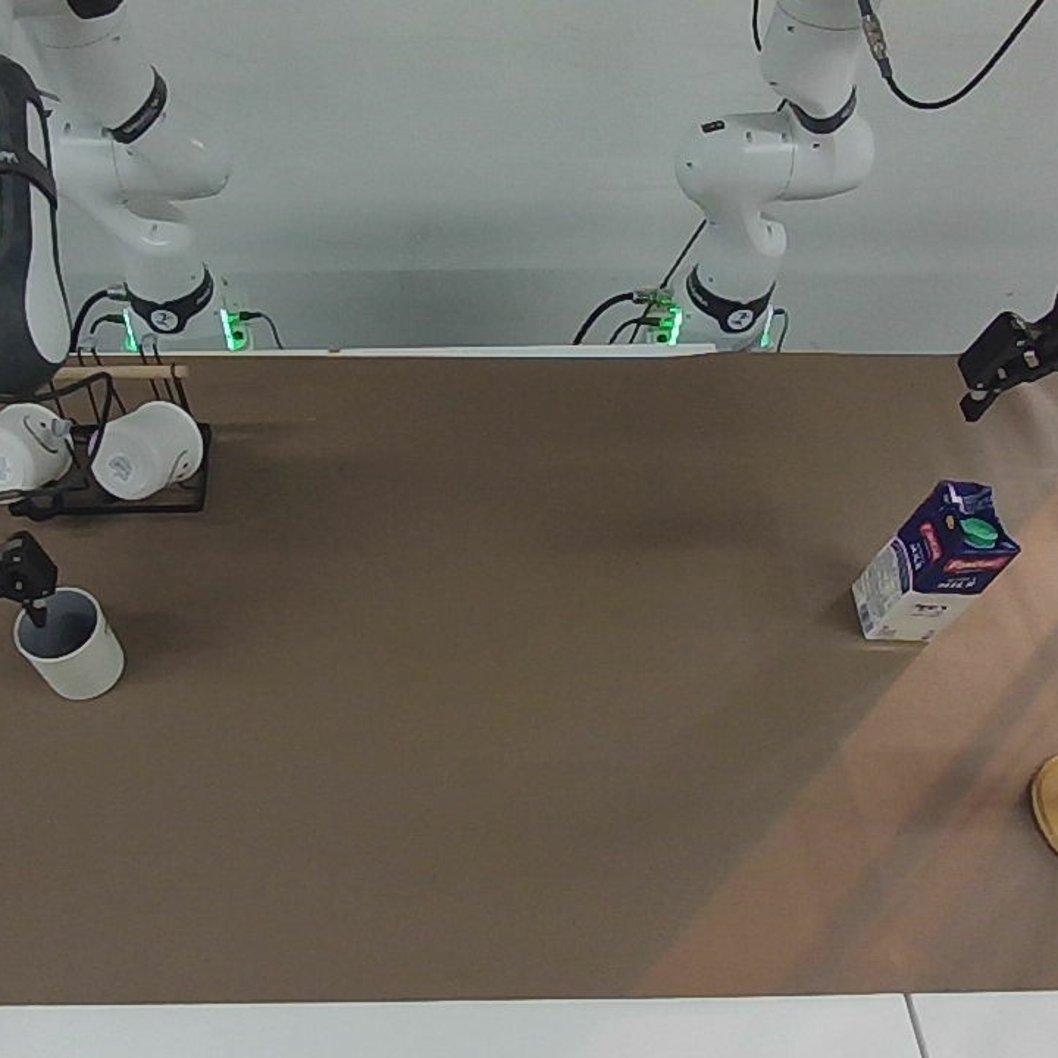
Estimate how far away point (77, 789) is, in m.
0.884
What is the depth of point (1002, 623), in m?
1.015
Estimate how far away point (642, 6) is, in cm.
147.5
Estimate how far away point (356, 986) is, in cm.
78.8
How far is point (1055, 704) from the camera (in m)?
0.961
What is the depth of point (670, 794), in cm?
89.3
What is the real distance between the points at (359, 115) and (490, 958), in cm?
139.6
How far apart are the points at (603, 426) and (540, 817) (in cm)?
52.4
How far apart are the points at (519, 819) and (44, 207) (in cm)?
67.0
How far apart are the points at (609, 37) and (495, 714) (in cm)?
118.6
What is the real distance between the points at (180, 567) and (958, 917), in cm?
86.7
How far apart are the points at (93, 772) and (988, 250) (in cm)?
198.4
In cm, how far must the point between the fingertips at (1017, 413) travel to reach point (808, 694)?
35.3
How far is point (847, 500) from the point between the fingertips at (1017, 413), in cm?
36.0
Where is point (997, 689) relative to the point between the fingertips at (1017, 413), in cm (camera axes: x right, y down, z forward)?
11.2, 26.8, 21.6
